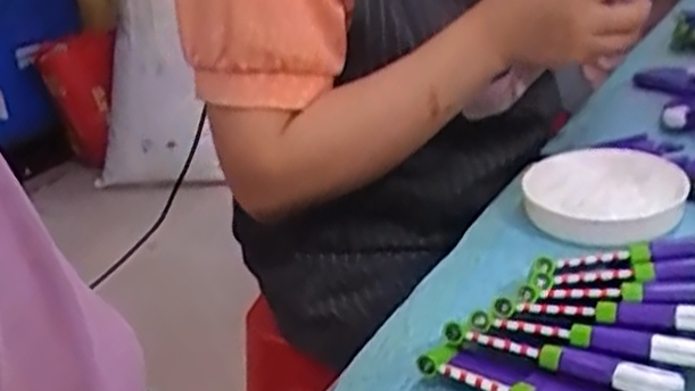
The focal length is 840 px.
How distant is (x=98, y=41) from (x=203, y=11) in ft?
6.772

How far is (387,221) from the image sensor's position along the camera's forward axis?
81.6 centimetres

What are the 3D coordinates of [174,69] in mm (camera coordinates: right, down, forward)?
(-486, -353, 2347)

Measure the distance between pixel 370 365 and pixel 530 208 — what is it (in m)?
0.189

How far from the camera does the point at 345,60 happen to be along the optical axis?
0.702m

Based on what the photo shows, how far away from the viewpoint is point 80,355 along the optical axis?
29.1 cm

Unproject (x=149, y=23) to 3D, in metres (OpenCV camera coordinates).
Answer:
(-0.563, -0.490, 2.377)

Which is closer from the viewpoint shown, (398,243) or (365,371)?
(365,371)

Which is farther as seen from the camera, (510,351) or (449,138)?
(449,138)

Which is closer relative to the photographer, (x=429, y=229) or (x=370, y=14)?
(x=370, y=14)

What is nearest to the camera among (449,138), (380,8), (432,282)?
(432,282)

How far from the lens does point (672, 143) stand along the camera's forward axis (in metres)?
0.686

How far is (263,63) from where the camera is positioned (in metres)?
0.636

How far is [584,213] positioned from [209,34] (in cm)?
31.0

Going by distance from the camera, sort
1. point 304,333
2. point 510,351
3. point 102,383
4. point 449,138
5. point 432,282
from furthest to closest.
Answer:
point 304,333
point 449,138
point 432,282
point 510,351
point 102,383

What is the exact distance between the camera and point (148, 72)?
2430 millimetres

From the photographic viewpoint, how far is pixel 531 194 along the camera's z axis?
1.934 ft

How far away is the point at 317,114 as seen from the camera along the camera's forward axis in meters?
0.797

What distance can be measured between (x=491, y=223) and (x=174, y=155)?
1.945 metres

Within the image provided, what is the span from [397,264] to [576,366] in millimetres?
382

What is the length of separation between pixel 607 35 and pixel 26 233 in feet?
1.441

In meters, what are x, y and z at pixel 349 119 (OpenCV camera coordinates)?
(0.002, -0.069, 0.767)

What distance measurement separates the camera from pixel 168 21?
7.732ft
